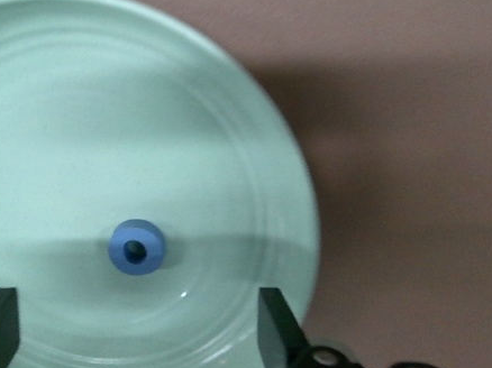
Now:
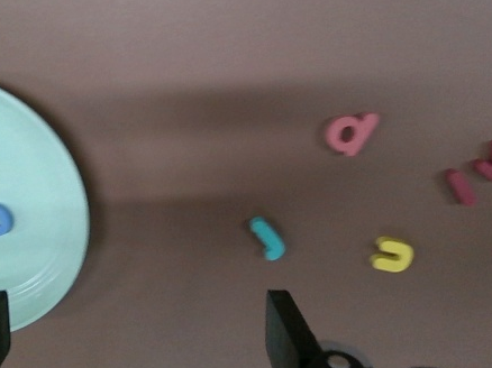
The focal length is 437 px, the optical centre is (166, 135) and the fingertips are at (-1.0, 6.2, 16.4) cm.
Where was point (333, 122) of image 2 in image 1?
out of view
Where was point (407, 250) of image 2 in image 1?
out of view
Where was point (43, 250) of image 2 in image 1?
[223, 297]
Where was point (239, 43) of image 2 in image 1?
out of view
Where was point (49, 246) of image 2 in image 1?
[234, 291]
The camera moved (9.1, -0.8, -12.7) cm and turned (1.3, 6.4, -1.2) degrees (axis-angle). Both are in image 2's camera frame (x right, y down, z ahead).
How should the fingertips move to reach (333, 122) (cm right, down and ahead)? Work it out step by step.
Same point in image 1: out of view, so can't triangulate
Estimated depth ≈ 29.1 cm
Right of the camera = (x - centre x) × depth / focal length = (333 - 166) × 29.1 / 437 = 11.1 cm
Down from the camera = (y - centre y) × depth / focal length = (122 - 135) × 29.1 / 437 = -0.9 cm
From the fingertips = (right, down, depth) - fingertips = (11.1, -0.9, 29.1) - (-1.0, 6.2, 16.4) = (12.1, -7.1, 12.7) cm
Would the fingertips close on that exact spot? no
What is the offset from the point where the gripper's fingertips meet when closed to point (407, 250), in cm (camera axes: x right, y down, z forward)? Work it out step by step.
Same point in image 1: out of view, so can't triangulate
Estimated depth ≈ 30.7 cm
Right of the camera ≈ 17.1 cm
Down from the camera ≈ 8.2 cm
From the fingertips = (right, down, depth) - fingertips = (17.1, 8.2, 30.7) - (-1.0, 6.2, 16.4) = (18.1, 2.0, 14.3) cm
Would the fingertips close on that exact spot? no
